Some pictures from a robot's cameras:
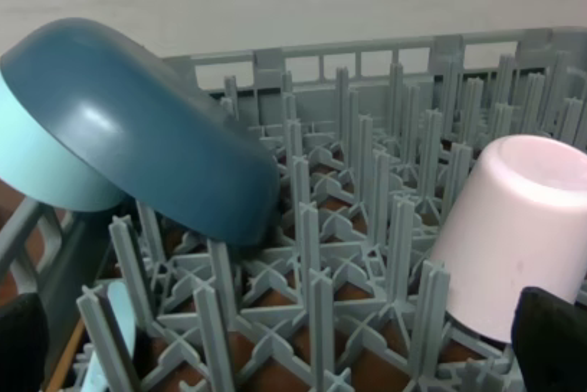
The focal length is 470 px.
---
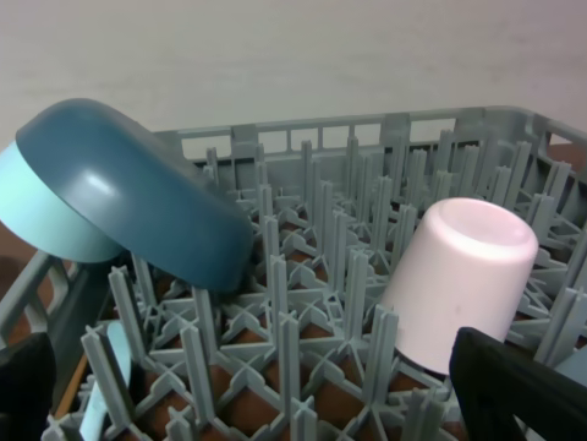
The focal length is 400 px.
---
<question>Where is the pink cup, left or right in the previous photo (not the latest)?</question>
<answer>Right</answer>
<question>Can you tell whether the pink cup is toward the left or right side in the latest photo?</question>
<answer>Right</answer>
